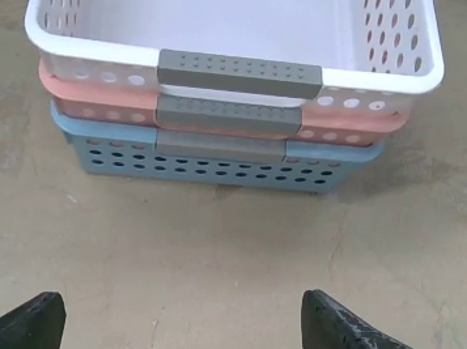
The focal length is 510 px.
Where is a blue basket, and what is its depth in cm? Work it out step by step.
Location: (111, 148)
Edge pixels: (67, 137), (350, 172)
Apparent size = √((350 − 67)² + (172 − 137)²) = 285 px
Physical size ≈ 18.9 cm
Depth = focal length × physical size / apparent size = 510 × 18.9 / 285 = 33.8 cm
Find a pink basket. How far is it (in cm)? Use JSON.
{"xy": [102, 102], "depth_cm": 27.4}
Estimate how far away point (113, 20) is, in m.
0.337
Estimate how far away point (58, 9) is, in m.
0.271
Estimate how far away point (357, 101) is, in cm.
26.3
